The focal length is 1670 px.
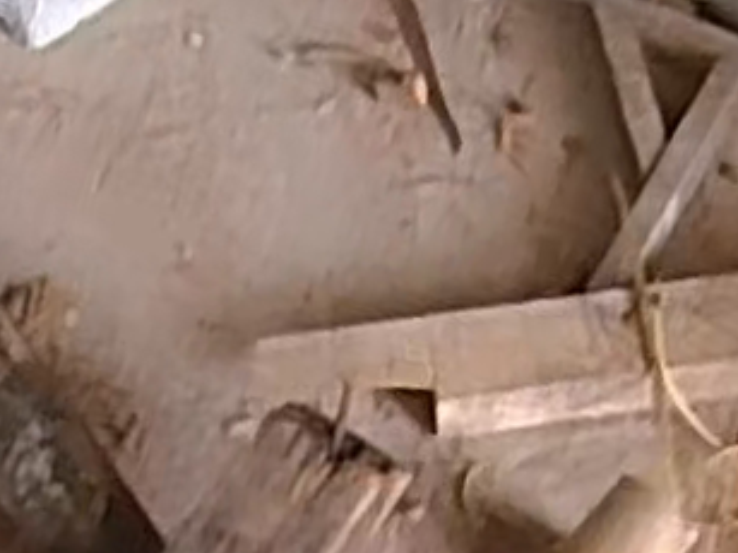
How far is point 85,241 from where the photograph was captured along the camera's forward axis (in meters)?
0.995

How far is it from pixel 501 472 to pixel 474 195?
18.8 cm

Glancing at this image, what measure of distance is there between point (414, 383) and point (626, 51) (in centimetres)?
28.1

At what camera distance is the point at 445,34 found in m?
1.088

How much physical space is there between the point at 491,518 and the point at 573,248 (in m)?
0.192

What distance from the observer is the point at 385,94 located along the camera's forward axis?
1.055m

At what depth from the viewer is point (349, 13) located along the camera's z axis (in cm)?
110.2

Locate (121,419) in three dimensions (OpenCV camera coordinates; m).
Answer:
(-0.133, 0.076, 0.908)

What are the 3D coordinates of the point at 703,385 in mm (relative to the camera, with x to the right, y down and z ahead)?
(179, 58, 891)

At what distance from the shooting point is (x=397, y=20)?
1.093 metres

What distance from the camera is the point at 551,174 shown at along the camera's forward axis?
102.0cm

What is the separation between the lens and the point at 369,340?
90.1 centimetres

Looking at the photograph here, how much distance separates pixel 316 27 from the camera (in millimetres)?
1095

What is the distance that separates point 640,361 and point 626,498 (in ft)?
0.491

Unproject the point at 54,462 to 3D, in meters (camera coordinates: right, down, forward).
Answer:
(-0.155, 0.091, 0.836)

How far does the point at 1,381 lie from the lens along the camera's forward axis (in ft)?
2.889
